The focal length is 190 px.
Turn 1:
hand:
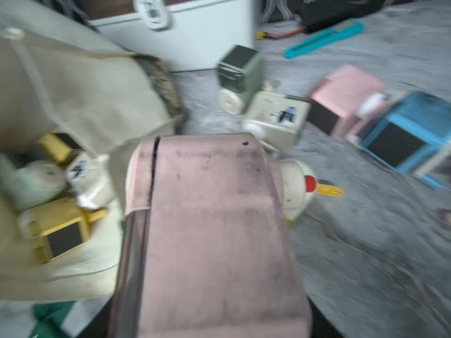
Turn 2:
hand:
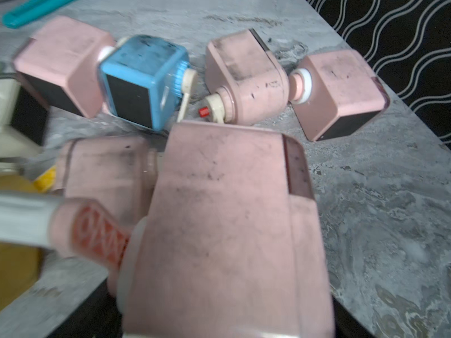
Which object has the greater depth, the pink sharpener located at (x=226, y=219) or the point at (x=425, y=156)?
The point at (x=425, y=156).
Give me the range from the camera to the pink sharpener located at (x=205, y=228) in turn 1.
0.071 metres.
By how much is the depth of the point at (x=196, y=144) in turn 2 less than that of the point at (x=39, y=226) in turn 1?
0.155 metres.
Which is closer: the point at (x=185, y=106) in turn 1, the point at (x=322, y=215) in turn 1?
The point at (x=322, y=215) in turn 1.
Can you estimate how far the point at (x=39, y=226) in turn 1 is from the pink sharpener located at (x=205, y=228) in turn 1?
0.300 metres.
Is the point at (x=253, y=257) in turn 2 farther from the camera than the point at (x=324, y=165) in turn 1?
No.
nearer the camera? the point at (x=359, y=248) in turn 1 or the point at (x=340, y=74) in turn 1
The point at (x=359, y=248) in turn 1.
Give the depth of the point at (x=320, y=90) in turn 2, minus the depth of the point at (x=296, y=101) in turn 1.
-0.076 metres.
